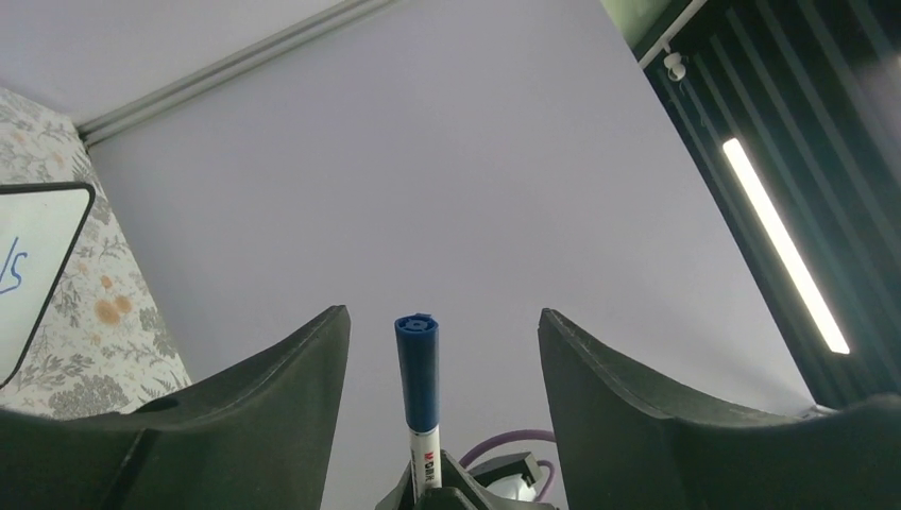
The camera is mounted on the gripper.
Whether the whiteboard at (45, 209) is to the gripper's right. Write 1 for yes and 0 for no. 0
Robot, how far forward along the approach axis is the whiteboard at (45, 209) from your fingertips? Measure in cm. 16.6 cm.
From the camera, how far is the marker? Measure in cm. 12.8 cm.
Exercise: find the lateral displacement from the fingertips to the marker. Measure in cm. Left by 0.7 cm.
